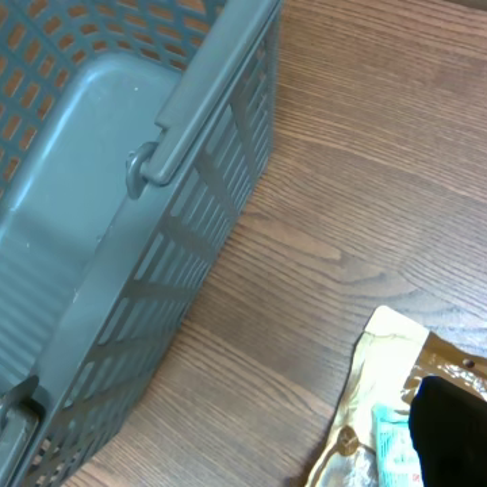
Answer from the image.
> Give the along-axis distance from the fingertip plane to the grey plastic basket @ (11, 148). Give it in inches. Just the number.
14.4
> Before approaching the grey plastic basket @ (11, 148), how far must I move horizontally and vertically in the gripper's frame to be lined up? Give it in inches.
6.8 to the left / 1.4 down
